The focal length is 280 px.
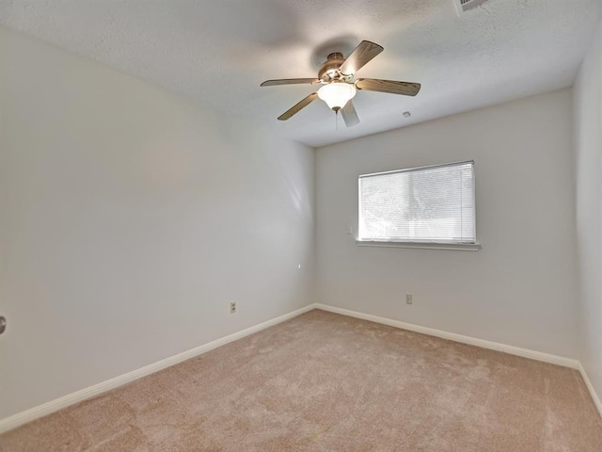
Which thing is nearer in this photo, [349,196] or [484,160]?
[484,160]

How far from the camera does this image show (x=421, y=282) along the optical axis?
10.5 feet

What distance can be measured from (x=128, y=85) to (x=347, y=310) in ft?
11.2

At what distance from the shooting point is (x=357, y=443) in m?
1.58

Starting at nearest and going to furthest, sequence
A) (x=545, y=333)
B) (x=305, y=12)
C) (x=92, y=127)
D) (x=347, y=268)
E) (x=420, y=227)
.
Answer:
(x=305, y=12) → (x=92, y=127) → (x=545, y=333) → (x=420, y=227) → (x=347, y=268)

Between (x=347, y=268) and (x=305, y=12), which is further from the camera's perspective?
(x=347, y=268)

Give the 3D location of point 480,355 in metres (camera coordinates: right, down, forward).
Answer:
(1.66, 1.20, 2.61)

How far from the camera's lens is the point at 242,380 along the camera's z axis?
223 cm

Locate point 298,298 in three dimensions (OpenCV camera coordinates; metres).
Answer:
(-0.03, 1.01, 3.89)

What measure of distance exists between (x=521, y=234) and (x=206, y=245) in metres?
3.00

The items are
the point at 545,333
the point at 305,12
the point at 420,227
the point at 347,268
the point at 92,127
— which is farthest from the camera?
the point at 347,268

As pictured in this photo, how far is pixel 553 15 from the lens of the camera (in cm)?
161

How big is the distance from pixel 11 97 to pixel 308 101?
187cm

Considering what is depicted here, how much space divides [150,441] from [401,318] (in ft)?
8.86

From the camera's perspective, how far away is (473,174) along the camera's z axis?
288 cm

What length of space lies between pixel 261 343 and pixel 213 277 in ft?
2.79

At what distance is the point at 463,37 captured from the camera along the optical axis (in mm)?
1795

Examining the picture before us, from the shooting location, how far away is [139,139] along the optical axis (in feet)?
7.62

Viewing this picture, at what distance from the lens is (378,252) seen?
11.6ft

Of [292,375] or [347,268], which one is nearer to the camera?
[292,375]

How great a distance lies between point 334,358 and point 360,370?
0.30m

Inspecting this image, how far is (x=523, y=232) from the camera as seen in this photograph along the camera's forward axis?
261 centimetres

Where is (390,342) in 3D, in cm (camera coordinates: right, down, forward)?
(94, 121, 294)
